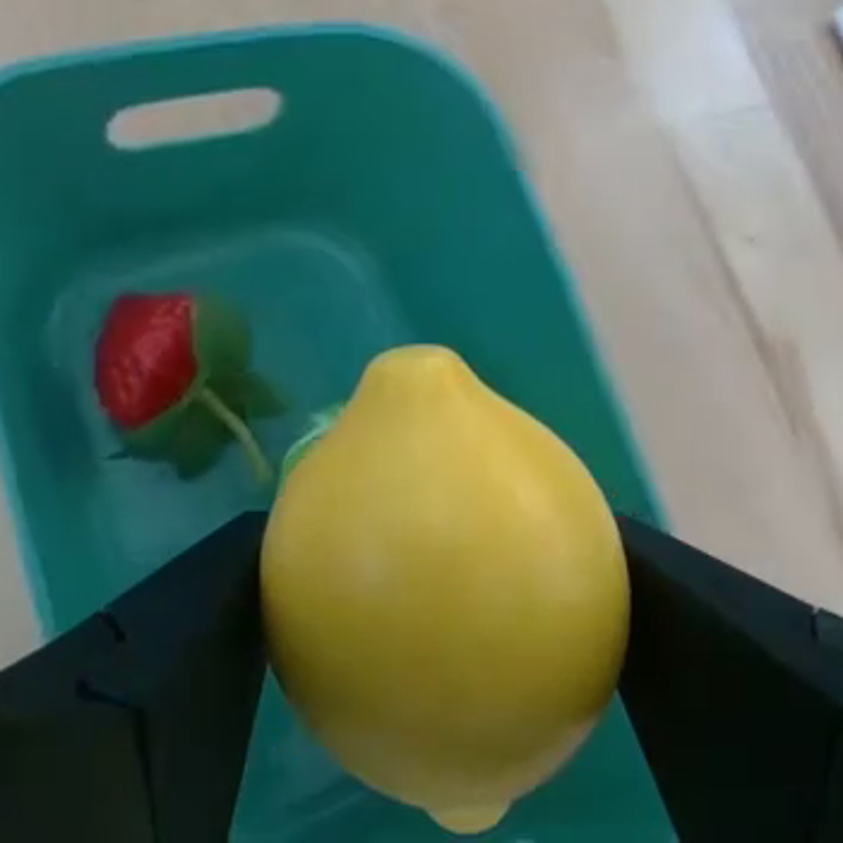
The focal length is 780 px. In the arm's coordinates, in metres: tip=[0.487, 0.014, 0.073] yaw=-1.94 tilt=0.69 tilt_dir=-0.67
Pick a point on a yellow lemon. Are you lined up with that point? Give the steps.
Yellow lemon: pixel (440, 608)
Going straight down, the gripper lands at: (440, 553)
Error right in the image ≈ -0.008 m
Error up in the image ≈ -0.009 m
Image right, in the arm's axes = (cos(yaw), sin(yaw)) = (cos(-1.94), sin(-1.94)) = (-0.361, -0.933)
Image up, in the arm's axes = (-sin(yaw), cos(yaw)) = (0.933, -0.361)
Move = error right * image right + error up * image up = -0.008 * (-0.361, -0.933) + (-0.009) * (0.933, -0.361) = (-0.006, 0.011) m
Target = tip + move = (0.487, 0.014) + (-0.006, 0.011) = (0.481, 0.025) m
Length of the move = sqrt((-0.006)^2 + 0.011^2) = 0.013 m
Lined up (within 0.02 m)? 0.013 < 0.02, so yes
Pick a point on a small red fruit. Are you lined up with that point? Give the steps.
Small red fruit: pixel (145, 359)
Going straight down, the gripper lands at: (440, 553)
Error right in the image ≈ -0.045 m
Error up in the image ≈ 0.042 m
Image right, in the arm's axes = (cos(yaw), sin(yaw)) = (cos(-1.94), sin(-1.94)) = (-0.361, -0.933)
Image up, in the arm's axes = (-sin(yaw), cos(yaw)) = (0.933, -0.361)
Move = error right * image right + error up * image up = -0.045 * (-0.361, -0.933) + 0.042 * (0.933, -0.361) = (0.055, 0.027) m
Target = tip + move = (0.487, 0.014) + (0.055, 0.027) = (0.542, 0.041) m
Length of the move = sqrt(0.055^2 + 0.027^2) = 0.061 m
Lined up (within 0.02 m)? 0.061 >= 0.02, so no
